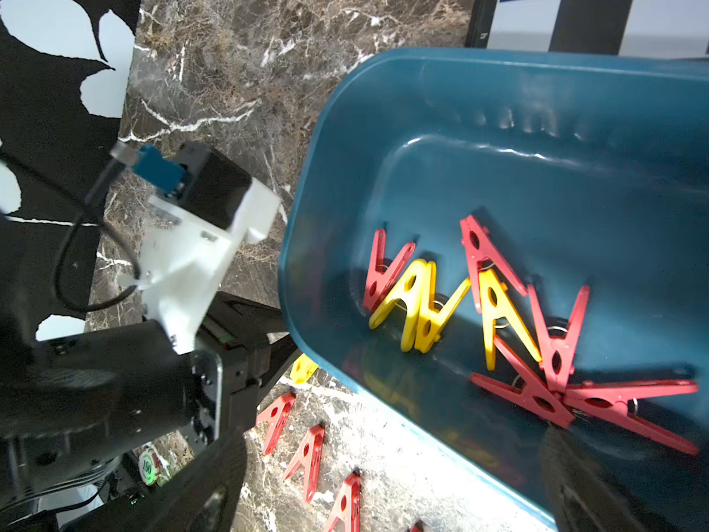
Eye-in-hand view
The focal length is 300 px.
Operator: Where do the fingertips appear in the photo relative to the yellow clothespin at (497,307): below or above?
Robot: below
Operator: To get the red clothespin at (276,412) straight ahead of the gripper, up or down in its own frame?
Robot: down
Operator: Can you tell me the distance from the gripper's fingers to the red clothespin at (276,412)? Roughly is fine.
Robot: 20 centimeters
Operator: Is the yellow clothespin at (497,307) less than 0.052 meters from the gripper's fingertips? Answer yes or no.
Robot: no
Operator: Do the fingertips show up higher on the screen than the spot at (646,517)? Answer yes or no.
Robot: yes
